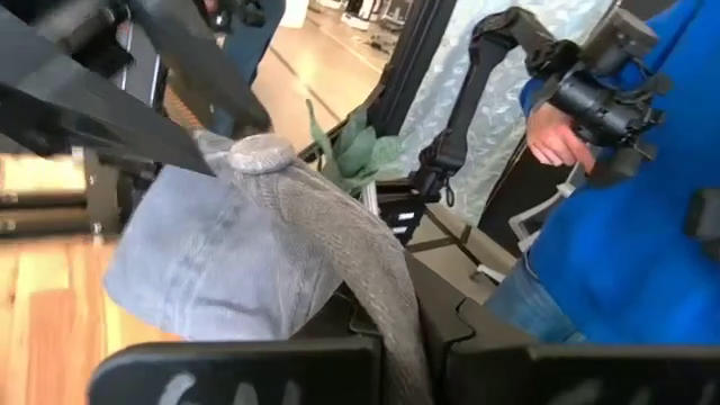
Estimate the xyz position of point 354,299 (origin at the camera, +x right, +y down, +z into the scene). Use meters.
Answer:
(-0.002, 0.019, 0.073)

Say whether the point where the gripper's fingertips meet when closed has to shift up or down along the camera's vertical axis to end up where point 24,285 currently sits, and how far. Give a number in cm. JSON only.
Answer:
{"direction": "down", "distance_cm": 7.1}

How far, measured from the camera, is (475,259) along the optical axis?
2389mm

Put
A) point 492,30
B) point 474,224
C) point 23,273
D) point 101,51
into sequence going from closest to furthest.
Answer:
point 101,51 < point 23,273 < point 492,30 < point 474,224

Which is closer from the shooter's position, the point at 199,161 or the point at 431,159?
the point at 199,161

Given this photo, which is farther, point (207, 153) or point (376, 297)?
point (207, 153)

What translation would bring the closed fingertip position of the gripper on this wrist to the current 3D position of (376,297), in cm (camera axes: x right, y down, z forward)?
(-0.7, -0.1, -3.7)

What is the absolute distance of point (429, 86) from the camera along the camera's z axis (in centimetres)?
250.5

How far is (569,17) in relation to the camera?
198.5 cm

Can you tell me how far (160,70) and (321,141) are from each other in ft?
0.729

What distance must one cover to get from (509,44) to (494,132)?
1802 mm

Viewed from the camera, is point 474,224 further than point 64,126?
Yes

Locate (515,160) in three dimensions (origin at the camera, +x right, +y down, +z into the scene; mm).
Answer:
(988, -293, 2344)

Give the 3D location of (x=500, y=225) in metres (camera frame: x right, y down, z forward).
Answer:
(0.934, 0.135, 2.474)

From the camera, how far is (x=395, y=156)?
1.898 ft

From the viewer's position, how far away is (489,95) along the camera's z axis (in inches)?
95.07

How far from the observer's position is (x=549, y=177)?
2172 millimetres

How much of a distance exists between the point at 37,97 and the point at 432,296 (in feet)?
0.444

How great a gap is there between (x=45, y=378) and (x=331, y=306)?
0.431 meters

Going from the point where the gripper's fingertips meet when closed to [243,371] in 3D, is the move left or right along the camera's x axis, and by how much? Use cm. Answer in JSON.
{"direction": "left", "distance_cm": 2.2}

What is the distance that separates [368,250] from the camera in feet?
0.284

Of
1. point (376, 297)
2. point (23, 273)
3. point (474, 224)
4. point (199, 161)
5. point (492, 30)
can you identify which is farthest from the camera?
point (474, 224)

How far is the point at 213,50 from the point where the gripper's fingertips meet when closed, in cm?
10.4

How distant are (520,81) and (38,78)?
2.510m

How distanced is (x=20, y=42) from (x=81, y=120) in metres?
0.027

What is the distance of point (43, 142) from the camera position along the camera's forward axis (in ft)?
0.454

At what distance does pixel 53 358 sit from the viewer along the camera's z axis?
1.184 ft
